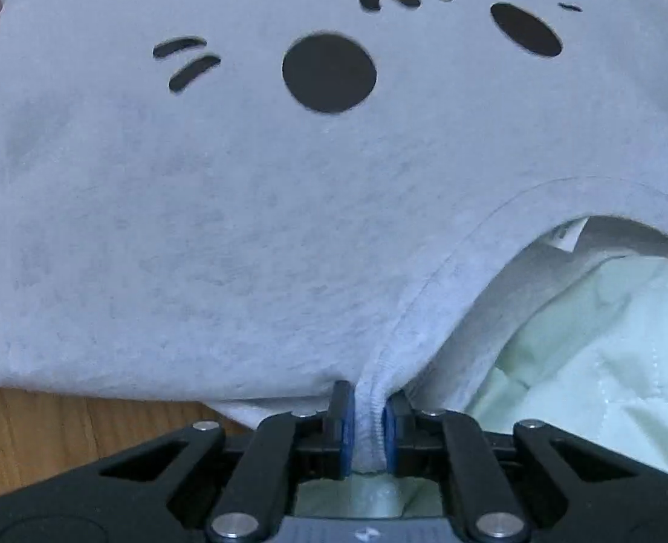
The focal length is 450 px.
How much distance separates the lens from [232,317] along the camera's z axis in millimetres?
163

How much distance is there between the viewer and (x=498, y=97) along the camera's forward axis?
21.4 centimetres

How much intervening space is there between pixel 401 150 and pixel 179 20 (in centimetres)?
14.3

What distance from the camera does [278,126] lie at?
19.3cm

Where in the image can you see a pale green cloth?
(618,363)

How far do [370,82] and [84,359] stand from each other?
17.8 cm

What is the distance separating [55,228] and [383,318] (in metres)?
0.145

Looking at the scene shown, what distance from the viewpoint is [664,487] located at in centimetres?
5.7

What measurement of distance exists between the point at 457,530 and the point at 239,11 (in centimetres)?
25.1

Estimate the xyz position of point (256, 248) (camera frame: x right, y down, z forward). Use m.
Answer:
(-0.030, -0.009, 0.173)

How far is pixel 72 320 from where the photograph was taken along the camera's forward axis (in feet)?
0.520

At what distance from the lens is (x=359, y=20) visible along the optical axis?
222 mm

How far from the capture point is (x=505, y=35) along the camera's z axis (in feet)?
0.769

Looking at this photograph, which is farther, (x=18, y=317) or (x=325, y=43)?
(x=325, y=43)

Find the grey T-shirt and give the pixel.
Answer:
(214, 205)

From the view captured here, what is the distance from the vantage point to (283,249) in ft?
0.569

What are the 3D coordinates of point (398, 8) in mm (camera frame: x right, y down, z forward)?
(35, -155, 230)

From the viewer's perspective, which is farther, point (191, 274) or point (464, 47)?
point (464, 47)
